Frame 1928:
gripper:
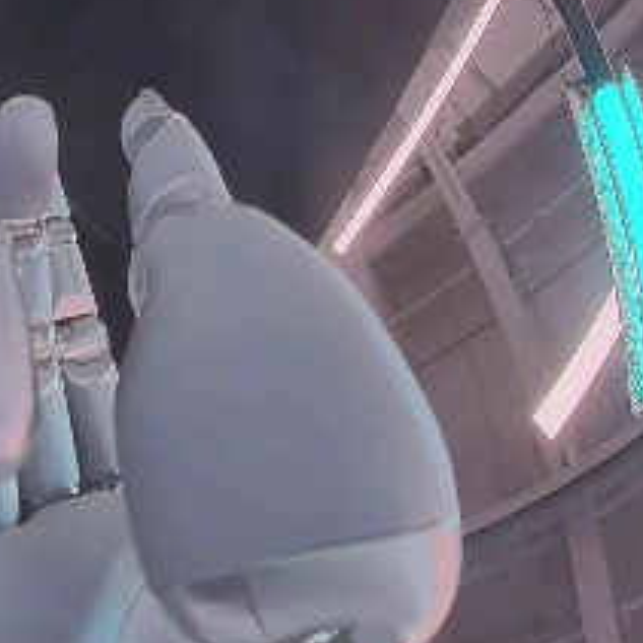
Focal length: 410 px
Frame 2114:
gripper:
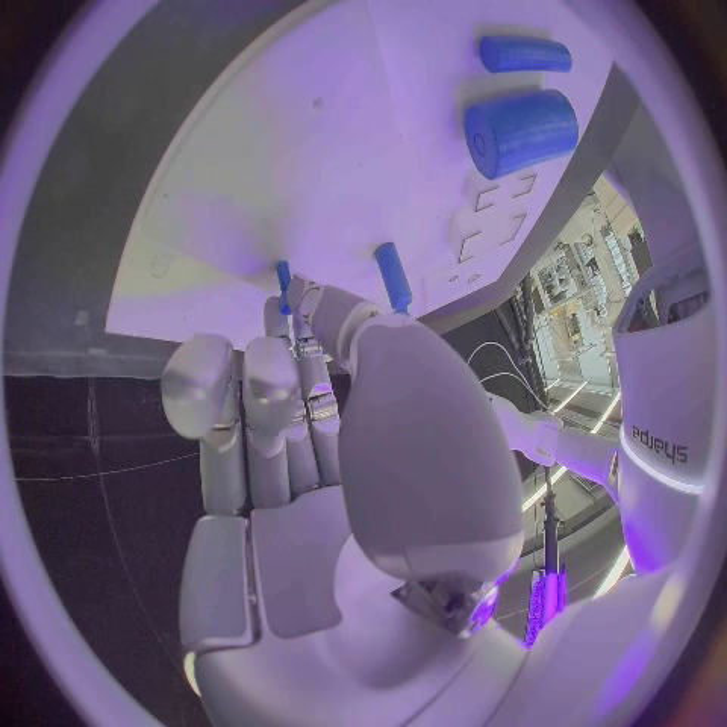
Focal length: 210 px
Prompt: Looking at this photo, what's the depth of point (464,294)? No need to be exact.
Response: About 1 foot

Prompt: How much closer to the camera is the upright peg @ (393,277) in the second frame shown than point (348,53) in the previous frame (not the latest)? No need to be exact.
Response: 3 feet

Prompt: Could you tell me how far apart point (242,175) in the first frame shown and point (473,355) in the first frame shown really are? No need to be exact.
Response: About 7 feet

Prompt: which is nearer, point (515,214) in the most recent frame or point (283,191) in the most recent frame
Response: Point (283,191) in the most recent frame

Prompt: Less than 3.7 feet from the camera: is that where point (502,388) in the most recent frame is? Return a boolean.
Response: True

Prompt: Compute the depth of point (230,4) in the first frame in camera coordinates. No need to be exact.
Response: About 3 feet

